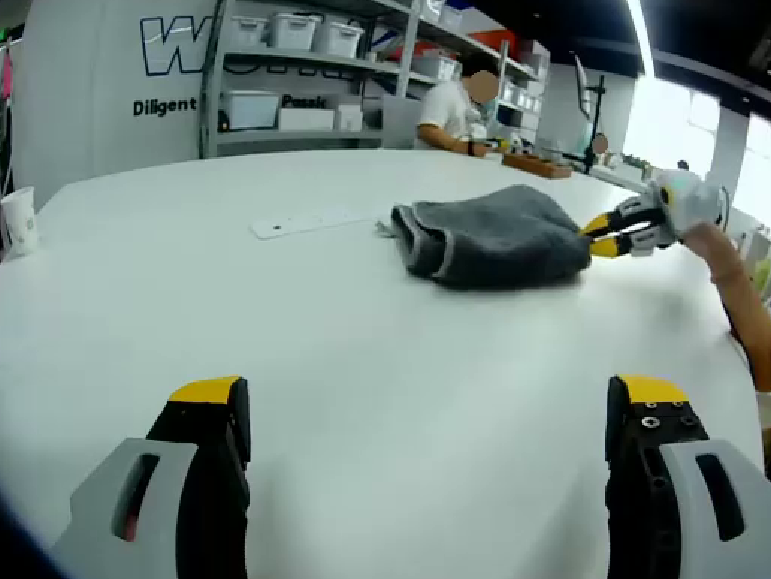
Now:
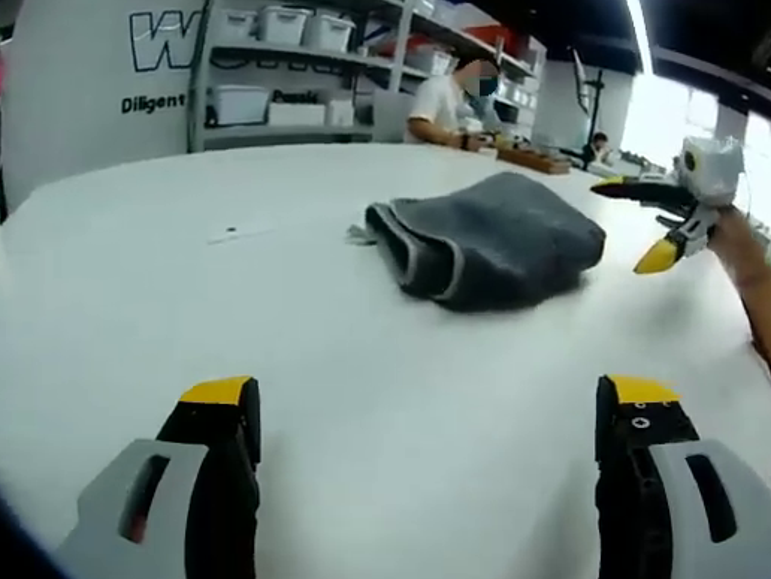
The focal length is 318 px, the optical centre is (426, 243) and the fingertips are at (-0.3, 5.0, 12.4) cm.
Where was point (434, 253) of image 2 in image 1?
[436, 242]
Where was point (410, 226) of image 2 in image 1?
[429, 225]
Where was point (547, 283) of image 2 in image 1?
[546, 278]
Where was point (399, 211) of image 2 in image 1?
[418, 212]
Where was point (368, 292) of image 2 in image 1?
[385, 285]
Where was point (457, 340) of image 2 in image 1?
[469, 323]
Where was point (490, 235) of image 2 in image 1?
[497, 234]
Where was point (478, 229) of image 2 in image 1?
[487, 229]
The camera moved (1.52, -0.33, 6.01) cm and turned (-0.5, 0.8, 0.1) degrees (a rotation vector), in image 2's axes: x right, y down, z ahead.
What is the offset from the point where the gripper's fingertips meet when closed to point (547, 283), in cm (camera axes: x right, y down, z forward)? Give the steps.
Same point in image 1: (546, 278)
Lens distortion: small
Corrected for the turn = (546, 278) rotated by (0.5, -0.8, -0.1) degrees = (541, 275)
Disparity in y = 275 − 283 = -8 px, too small to triangulate
Depth ≈ 28.6 cm
Right of the camera ≈ 11.6 cm
Down from the camera ≈ 3.8 cm
From the fingertips = (right, down, depth) − fingertips = (11.6, 3.8, 28.6) − (-0.3, 5.0, 12.4) = (11.9, -1.2, 16.2) cm
Between the fingers? no
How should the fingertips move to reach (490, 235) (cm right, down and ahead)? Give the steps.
Same point in image 1: (497, 234)
Lens distortion: small
Corrected for the turn = (497, 234) rotated by (0.5, -0.8, -0.1) degrees = (492, 231)
Disparity in y = 231 − 235 = -4 px, too small to triangulate
Depth ≈ 30.1 cm
Right of the camera ≈ 6.2 cm
Down from the camera ≈ -0.7 cm
From the fingertips = (right, down, depth) − fingertips = (6.2, -0.7, 30.1) − (-0.3, 5.0, 12.4) = (6.5, -5.7, 17.7) cm
Between the fingers? no
